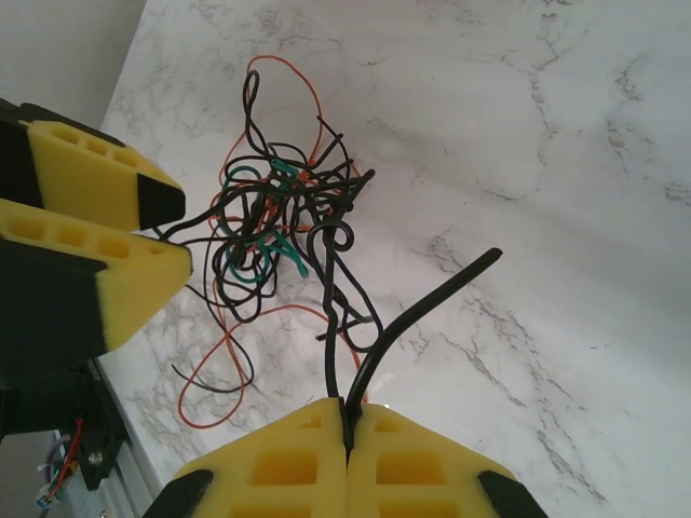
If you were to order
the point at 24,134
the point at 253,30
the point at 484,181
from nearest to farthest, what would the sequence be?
1. the point at 24,134
2. the point at 484,181
3. the point at 253,30

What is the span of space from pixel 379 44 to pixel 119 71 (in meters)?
0.511

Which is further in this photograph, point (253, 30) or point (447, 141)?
point (253, 30)

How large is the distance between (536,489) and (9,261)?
192 mm

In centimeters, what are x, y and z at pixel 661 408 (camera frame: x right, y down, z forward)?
(10.8, 5.0, 14.4)

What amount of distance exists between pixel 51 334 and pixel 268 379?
0.518 feet

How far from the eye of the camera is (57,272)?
4.66 inches

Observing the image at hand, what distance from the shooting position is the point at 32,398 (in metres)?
0.386

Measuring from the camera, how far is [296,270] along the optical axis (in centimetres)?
27.3

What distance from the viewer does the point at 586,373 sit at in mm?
160

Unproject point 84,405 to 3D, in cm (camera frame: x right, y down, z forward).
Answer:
(-25.9, 14.2, 41.9)

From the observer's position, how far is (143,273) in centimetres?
13.7

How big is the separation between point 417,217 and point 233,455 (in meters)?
0.172

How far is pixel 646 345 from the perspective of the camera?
0.492ft

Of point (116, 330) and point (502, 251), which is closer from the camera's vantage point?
point (116, 330)

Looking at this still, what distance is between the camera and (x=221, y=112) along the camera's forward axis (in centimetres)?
36.9

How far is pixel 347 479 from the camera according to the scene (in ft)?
0.203

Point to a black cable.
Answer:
(432, 297)
